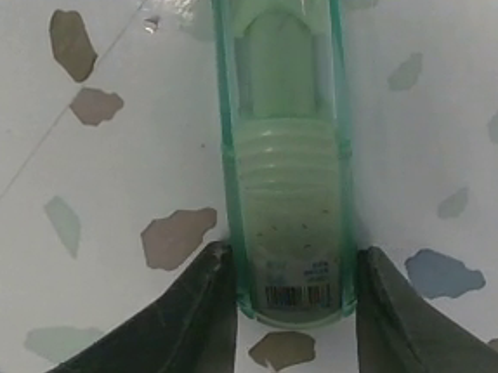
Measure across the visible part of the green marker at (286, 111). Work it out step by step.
True size ≈ 2.5 cm
Opposite edges: (220, 115), (348, 108)
Size in the image = √((348 − 220)² + (115 − 108)²) = 128 px
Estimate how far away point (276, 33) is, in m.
0.123
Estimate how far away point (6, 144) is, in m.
0.140
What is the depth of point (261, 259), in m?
0.139
